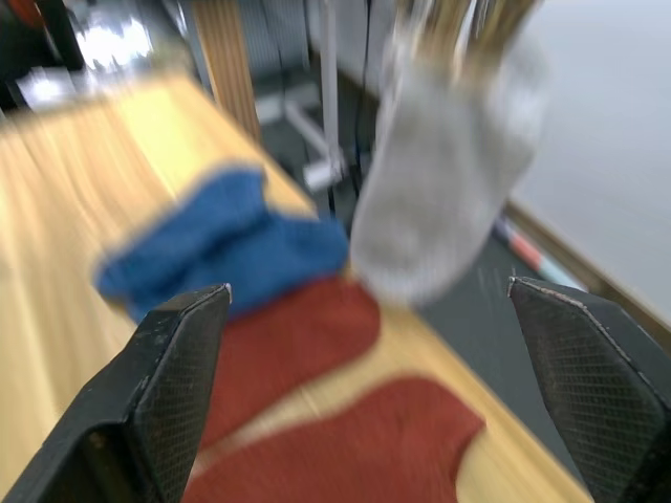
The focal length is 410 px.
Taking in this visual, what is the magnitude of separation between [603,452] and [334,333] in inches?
8.03

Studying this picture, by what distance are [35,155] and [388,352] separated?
41.5cm

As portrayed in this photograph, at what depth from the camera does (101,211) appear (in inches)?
14.26

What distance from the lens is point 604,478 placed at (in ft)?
0.227

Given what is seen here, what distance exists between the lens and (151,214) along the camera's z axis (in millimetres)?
349

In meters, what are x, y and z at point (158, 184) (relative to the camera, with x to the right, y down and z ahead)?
(-0.163, -0.061, 0.376)

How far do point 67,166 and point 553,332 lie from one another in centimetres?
46.3

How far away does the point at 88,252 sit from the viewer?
1.086 feet

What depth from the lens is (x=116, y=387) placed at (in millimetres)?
61

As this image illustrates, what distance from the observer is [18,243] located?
0.344 m

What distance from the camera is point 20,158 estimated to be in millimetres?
419

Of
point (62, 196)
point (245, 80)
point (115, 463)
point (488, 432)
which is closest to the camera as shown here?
point (115, 463)

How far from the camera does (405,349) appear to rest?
263 mm

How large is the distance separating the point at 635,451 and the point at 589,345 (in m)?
0.017

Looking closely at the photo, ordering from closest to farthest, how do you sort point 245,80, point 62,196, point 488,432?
point 488,432, point 62,196, point 245,80

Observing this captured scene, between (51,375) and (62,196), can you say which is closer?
(51,375)

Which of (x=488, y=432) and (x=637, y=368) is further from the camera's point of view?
(x=488, y=432)

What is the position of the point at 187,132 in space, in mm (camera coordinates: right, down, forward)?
(-158, -126, 436)

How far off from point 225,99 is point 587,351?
703 millimetres

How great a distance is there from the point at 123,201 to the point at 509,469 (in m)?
0.360

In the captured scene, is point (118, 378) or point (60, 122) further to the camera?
point (60, 122)

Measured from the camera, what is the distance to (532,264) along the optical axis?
1.023 metres

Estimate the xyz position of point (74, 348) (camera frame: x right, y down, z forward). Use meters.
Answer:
(-0.181, 0.068, 0.283)
